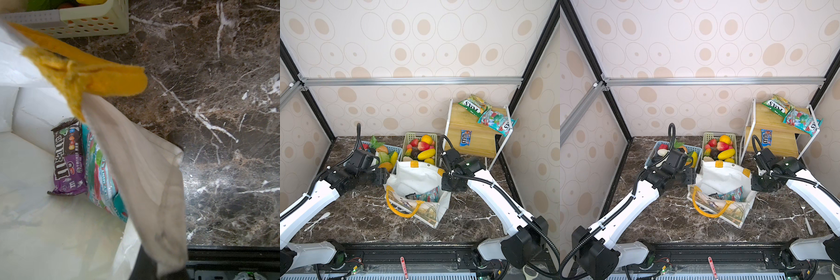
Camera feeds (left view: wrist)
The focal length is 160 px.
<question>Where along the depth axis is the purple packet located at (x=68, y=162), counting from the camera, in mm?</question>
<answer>258 millimetres.</answer>
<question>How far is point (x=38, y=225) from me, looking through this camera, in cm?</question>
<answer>21.7 centimetres.</answer>
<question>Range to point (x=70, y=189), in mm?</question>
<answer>257 millimetres.</answer>
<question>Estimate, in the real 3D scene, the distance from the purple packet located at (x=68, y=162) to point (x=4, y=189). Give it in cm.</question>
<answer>8.8 centimetres.</answer>
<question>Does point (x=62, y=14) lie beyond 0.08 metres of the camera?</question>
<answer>Yep.</answer>
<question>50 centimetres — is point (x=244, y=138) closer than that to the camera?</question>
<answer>Yep.</answer>
